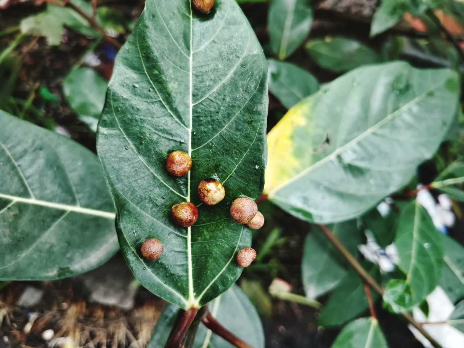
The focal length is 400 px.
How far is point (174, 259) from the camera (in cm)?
12.7
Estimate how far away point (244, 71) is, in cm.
11.9
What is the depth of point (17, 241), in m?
0.137
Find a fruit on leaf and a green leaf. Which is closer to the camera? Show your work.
Fruit on leaf: at (211, 191), depth ≈ 12.1 cm
Green leaf: at (357, 139), depth ≈ 16.8 cm
Depths: 12.1 < 16.8
Answer: fruit on leaf
